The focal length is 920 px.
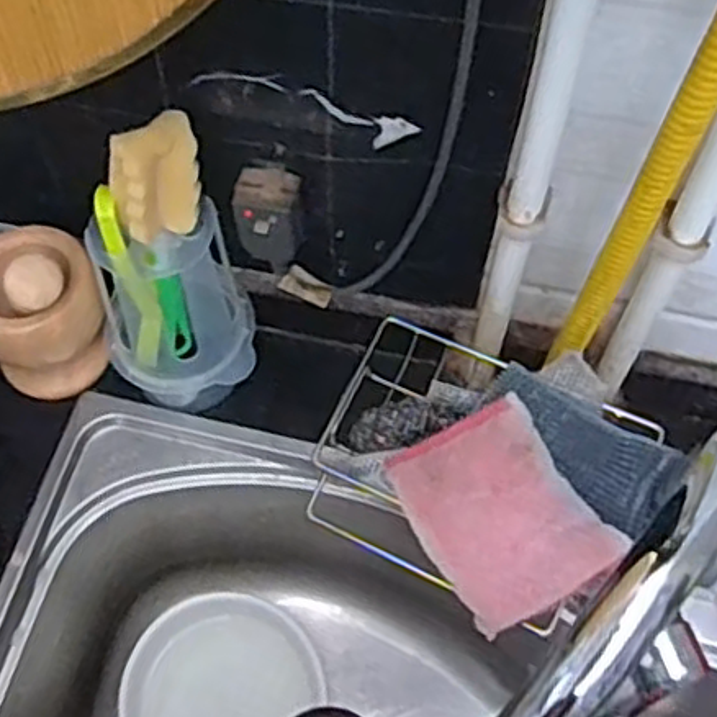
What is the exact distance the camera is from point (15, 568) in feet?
2.158

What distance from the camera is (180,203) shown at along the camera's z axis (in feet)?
1.865

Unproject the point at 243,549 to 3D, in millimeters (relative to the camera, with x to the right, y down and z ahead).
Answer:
(-100, 161, 795)

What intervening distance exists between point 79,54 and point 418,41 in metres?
0.189

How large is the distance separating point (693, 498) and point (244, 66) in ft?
1.137

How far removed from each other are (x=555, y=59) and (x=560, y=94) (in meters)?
0.021

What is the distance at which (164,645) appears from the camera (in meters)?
0.784

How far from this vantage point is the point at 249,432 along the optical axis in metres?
0.728

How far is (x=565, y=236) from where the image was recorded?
61.9 centimetres

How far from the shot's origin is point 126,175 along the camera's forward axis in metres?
0.531

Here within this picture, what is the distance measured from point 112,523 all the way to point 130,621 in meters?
0.122

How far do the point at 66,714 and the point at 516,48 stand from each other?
60.0 centimetres

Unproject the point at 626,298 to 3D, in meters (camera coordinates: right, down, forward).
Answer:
(0.174, -0.041, 0.629)

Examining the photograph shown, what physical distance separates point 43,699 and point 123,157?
0.430 metres

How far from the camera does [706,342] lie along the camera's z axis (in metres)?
0.682

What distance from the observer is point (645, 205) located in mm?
466

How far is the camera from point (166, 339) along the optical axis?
653 mm

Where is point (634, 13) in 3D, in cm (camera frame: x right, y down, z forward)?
(13.2, -16.6, 44.8)
